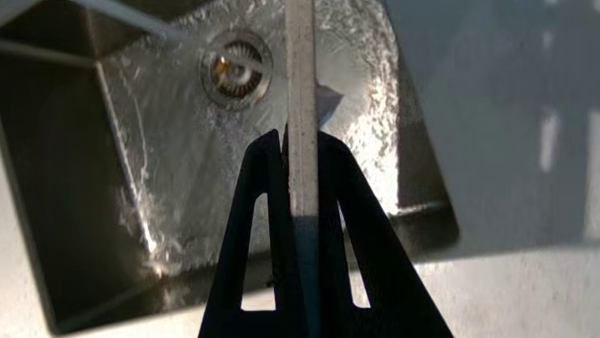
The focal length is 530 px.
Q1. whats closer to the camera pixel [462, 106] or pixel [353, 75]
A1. Pixel [462, 106] is closer to the camera.

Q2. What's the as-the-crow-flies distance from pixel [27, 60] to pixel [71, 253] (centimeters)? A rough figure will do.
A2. About 30 cm apart.

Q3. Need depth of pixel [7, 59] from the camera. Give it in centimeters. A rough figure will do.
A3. Maybe 73 cm.

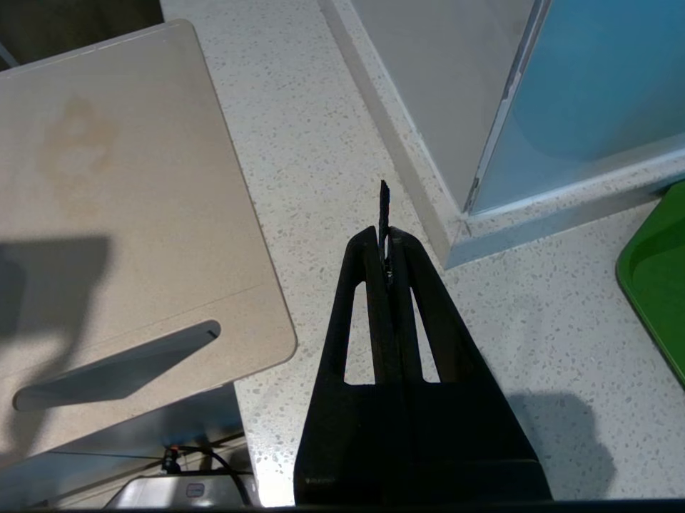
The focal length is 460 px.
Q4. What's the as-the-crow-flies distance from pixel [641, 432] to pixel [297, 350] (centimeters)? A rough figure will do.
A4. About 23 cm apart.

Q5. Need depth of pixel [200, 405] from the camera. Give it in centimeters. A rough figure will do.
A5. Maybe 35 cm.

